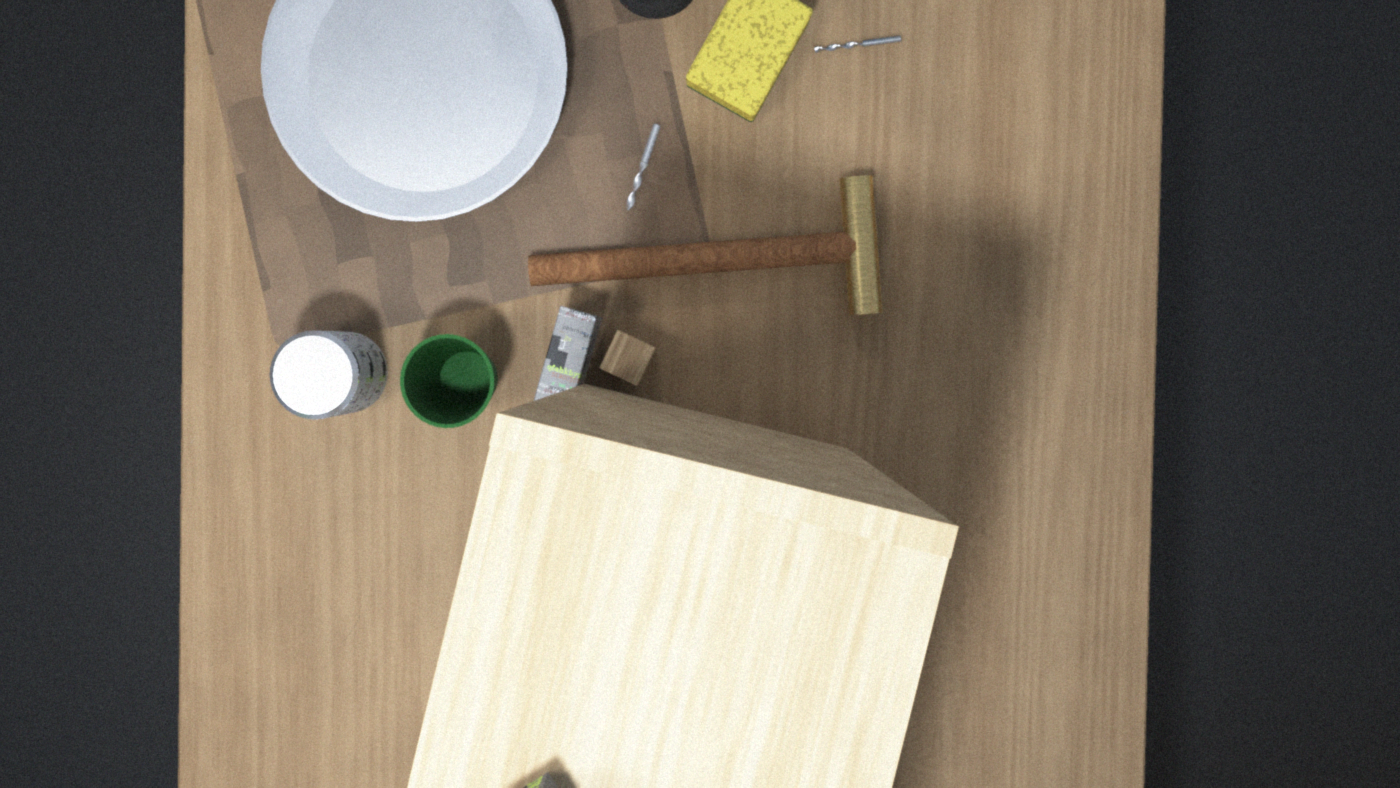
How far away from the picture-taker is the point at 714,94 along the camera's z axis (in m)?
1.28

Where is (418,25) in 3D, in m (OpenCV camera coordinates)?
(-0.227, -0.298, 1.308)

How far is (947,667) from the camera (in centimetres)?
132.8

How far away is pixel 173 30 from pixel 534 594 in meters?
1.43

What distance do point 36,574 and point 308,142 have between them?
952mm

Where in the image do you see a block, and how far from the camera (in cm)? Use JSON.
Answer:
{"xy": [627, 357], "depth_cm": 127.9}

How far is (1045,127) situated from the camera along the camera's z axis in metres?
1.31

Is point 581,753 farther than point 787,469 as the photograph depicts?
No

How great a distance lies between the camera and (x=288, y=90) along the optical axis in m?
1.29

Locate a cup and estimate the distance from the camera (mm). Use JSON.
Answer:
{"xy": [447, 381], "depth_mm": 1317}

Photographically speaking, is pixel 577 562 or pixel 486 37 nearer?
pixel 577 562

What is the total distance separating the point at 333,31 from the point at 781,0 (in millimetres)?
362

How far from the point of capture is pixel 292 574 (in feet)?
4.35

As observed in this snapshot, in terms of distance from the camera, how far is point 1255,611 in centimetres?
198.4

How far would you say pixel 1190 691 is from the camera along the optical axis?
78.23 inches

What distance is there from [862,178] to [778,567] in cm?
59.9

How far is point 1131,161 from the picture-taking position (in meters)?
1.32

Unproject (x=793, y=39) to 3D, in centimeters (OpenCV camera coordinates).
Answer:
(7.3, -27.9, 127.2)

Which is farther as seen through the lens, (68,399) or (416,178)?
(68,399)
